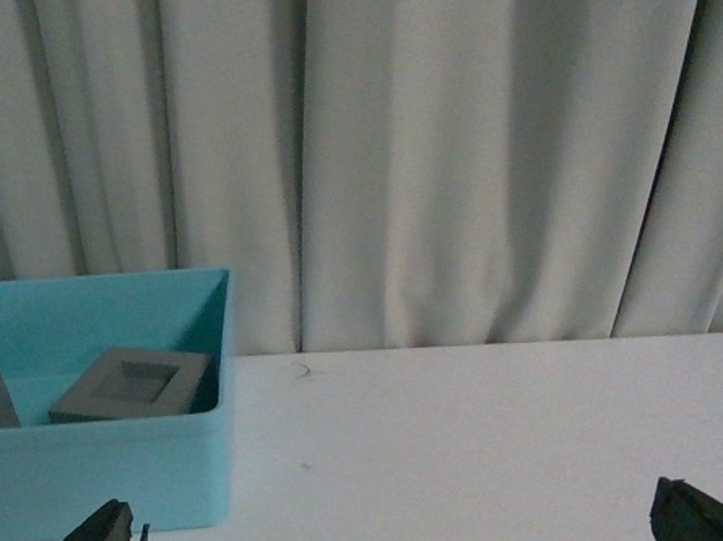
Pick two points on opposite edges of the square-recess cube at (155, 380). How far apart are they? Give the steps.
True size ≈ 9.2 cm
Opposite edges: (72, 386), (201, 378)
Apparent size = √((201 - 72)² + (386 - 378)²) = 129 px
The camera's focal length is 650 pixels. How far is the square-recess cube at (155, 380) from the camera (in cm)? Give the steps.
Depth = focal length × true size / apparent size = 650 × 9.2 / 129 = 46.4 cm
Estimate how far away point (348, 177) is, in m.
0.545
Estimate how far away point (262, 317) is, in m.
0.637
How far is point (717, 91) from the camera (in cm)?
51.9
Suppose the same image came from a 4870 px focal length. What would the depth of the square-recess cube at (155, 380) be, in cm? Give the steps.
Depth = focal length × true size / apparent size = 4870 × 9.2 / 129 = 347.3 cm
